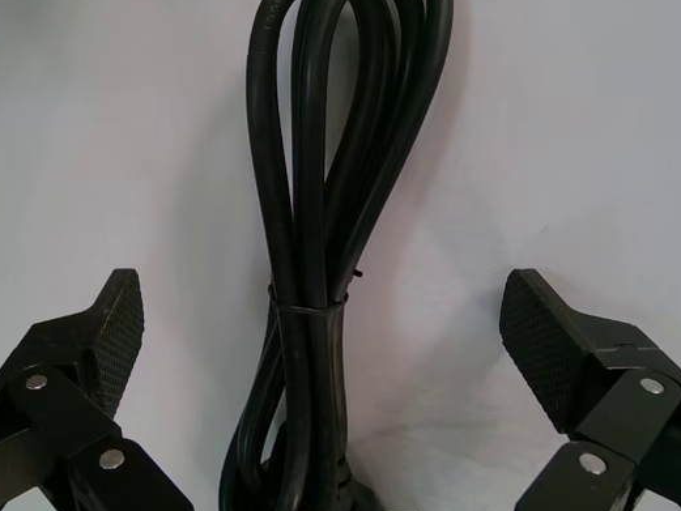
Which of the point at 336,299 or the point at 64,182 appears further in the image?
the point at 64,182

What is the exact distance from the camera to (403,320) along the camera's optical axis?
188 mm

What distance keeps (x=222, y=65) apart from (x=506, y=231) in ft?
0.348

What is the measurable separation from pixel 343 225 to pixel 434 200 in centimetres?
3.4

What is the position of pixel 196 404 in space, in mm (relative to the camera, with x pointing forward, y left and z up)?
(223, 58, -59)

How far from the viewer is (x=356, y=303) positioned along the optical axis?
191 mm

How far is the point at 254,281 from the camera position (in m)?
0.202

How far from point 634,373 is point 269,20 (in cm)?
11.1

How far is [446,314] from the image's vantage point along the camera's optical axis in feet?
0.600

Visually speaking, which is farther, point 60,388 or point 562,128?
point 562,128

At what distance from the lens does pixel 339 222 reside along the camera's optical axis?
159mm

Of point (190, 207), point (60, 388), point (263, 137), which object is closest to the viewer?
point (60, 388)

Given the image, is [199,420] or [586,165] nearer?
[586,165]

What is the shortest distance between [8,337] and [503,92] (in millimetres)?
234

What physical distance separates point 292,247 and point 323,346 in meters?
0.028

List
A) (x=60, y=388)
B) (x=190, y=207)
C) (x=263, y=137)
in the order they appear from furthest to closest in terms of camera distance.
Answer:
(x=190, y=207) > (x=263, y=137) > (x=60, y=388)

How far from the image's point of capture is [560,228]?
0.167m

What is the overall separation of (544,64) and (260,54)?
0.077 metres

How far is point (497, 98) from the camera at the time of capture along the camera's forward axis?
164 mm

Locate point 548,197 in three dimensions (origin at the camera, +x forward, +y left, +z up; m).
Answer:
(0.166, -0.058, 0.016)

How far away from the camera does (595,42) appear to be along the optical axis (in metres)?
0.154

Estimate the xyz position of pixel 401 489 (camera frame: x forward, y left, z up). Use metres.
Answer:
(0.202, -0.021, -0.082)

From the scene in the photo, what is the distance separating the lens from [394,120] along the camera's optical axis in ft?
0.502
